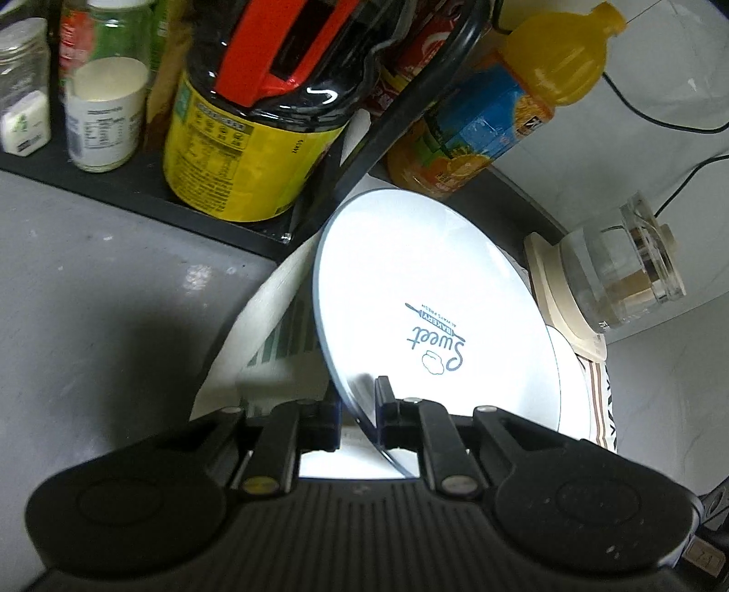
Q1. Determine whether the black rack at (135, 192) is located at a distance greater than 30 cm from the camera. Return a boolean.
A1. false

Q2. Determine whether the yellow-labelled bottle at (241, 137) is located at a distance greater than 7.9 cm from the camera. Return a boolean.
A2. true

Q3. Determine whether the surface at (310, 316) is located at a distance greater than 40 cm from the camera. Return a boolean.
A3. false

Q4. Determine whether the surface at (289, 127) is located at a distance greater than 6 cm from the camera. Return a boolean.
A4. true

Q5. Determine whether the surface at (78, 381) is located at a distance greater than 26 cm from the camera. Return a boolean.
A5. false

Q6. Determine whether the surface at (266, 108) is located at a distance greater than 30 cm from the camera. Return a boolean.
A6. false

